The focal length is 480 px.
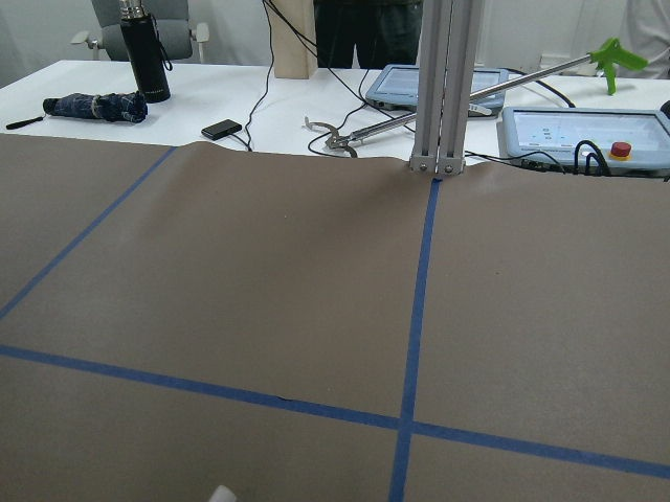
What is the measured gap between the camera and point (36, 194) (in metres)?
0.648

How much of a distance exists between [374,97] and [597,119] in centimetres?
44.9

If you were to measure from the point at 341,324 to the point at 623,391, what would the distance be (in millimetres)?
232

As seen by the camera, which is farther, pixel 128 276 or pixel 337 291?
pixel 128 276

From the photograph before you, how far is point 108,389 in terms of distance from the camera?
39.8 centimetres

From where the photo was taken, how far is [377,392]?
0.384 metres

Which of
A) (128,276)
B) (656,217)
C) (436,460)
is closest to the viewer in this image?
(436,460)

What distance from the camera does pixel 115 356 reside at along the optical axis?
425 mm

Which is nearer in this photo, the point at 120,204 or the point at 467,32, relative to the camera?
the point at 467,32

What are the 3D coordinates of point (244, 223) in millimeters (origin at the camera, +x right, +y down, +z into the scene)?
(-108, -31, 572)

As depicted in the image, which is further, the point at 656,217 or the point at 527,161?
the point at 527,161

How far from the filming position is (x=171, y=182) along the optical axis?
654 millimetres

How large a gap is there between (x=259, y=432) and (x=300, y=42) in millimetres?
1053

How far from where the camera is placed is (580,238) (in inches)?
20.54

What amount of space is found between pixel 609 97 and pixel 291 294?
949 mm

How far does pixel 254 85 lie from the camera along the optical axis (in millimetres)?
1218

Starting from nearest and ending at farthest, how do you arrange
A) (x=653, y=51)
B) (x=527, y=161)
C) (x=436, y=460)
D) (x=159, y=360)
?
(x=436, y=460) < (x=159, y=360) < (x=527, y=161) < (x=653, y=51)

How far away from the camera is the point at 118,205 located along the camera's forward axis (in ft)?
2.020

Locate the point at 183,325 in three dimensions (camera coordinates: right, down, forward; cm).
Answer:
(-14.1, 7.1, 45.0)

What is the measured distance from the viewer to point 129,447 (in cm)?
35.7

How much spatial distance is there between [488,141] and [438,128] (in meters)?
0.371

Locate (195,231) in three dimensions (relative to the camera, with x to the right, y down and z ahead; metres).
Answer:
(-0.163, -0.021, 0.564)

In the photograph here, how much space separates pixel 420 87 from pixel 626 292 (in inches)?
12.43
